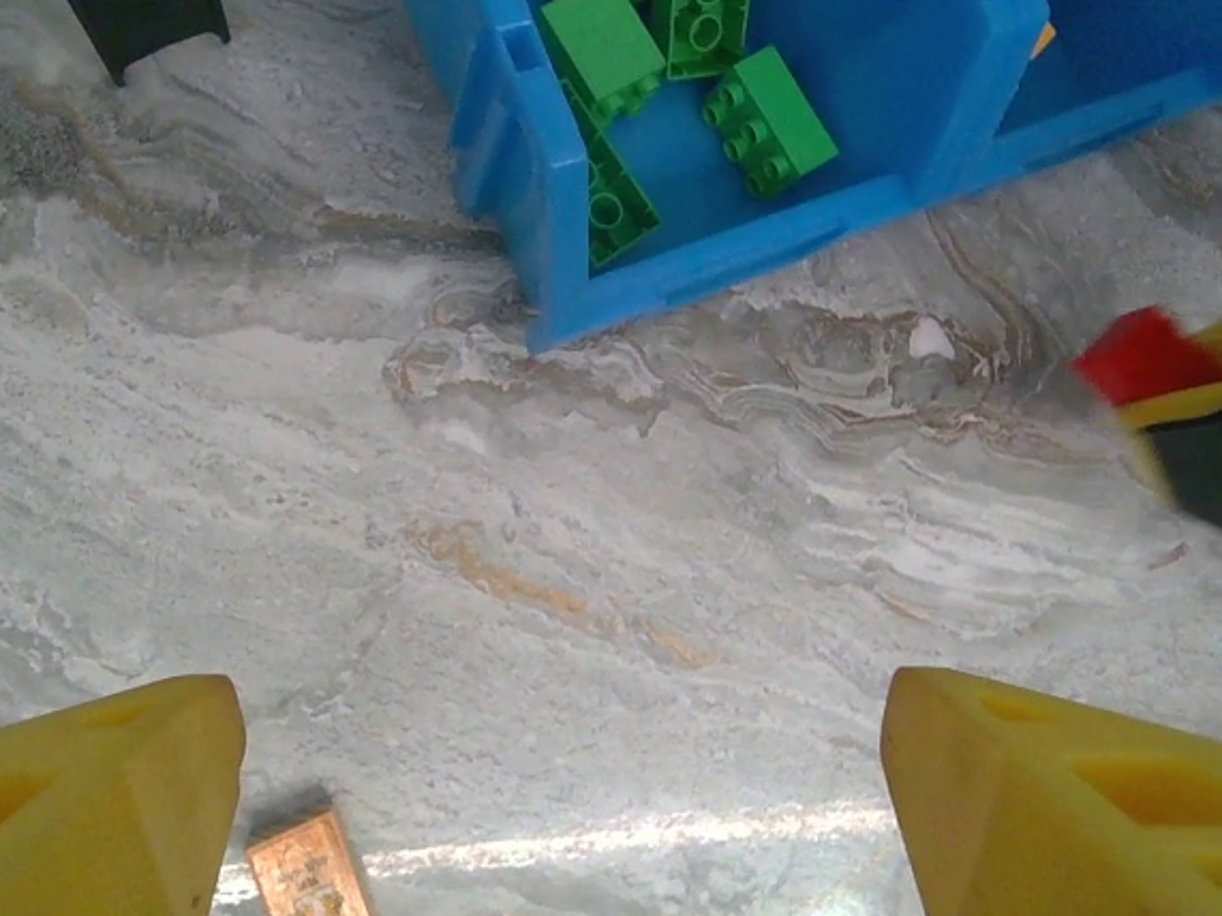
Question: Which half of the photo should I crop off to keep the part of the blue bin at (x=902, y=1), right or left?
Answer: left

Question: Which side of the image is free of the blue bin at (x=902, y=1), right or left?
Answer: left

